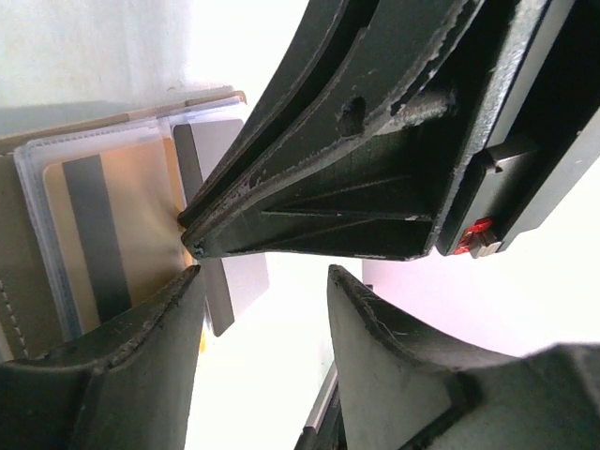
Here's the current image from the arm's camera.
(1) Let me know the depth of pixel (576,217). Round it. Reply in plain English.
Solution: Estimated at 58 cm.
(2) Depth reading at pixel (104,335)? Round it. Reply in plain English.
Solution: 8 cm, roughly.
(3) Pixel (118,261) is how far from the camera? Round it. Reply in plain English.
Solution: The camera is 11 cm from pixel (118,261).
(4) Which would the camera see as farther away: pixel (546,374) or pixel (1,360)? Reply in plain English.
Solution: Pixel (1,360) is further away.
